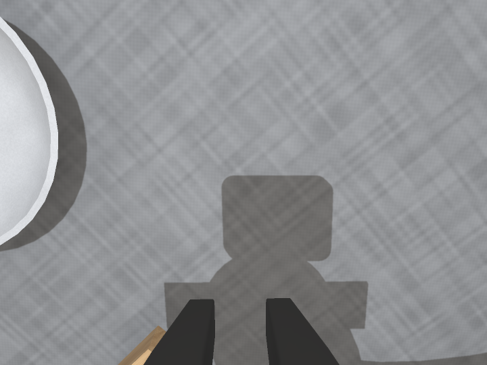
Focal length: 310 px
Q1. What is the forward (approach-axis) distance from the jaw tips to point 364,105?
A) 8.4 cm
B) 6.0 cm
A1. B

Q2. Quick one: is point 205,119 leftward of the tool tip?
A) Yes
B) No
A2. A

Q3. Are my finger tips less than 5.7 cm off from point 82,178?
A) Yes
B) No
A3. B

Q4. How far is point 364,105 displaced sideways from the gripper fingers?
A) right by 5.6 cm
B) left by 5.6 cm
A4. A

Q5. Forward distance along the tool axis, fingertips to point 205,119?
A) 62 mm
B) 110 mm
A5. A

